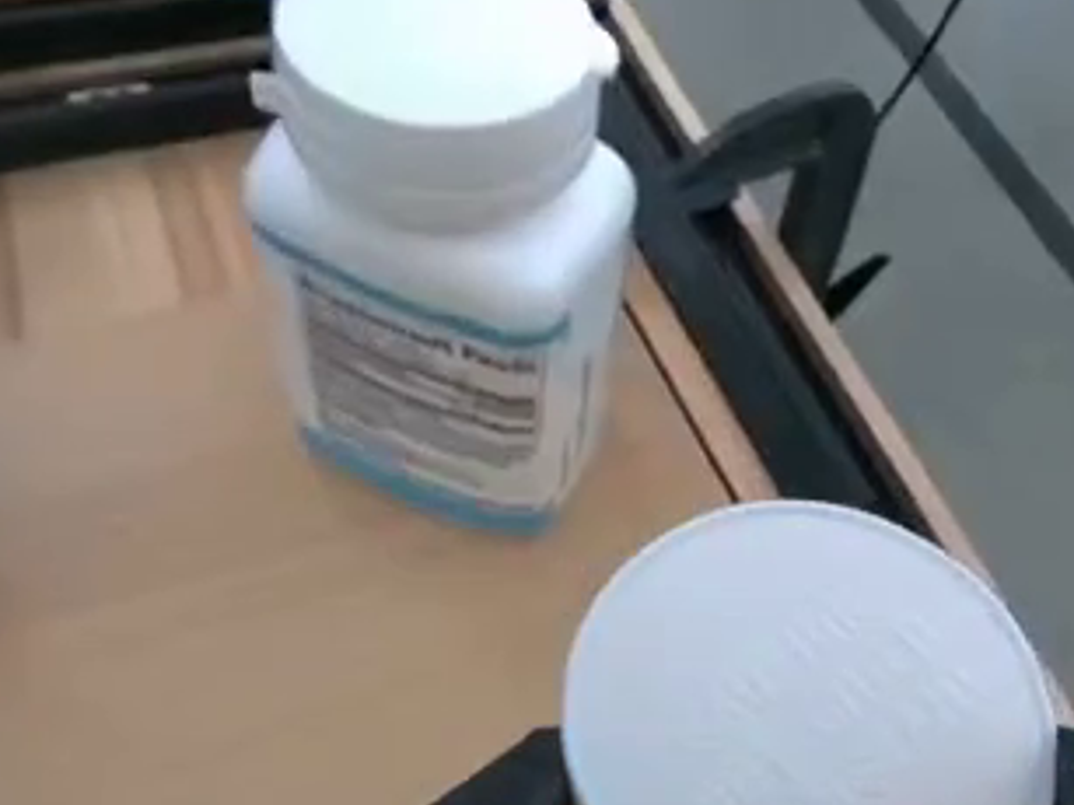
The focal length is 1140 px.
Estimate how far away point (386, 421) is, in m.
0.194
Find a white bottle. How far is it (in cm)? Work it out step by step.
Location: (435, 183)
Edges: (250, 209), (629, 250)
Apparent size = √((629 − 250)² + (250 − 209)²) = 381 px
Actual size ≈ 5.4 cm
Distance from the camera = focal length × actual size / apparent size = 1140 × 5.4 / 381 = 16.2 cm
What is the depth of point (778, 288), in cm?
42.3
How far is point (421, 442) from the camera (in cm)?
19.5
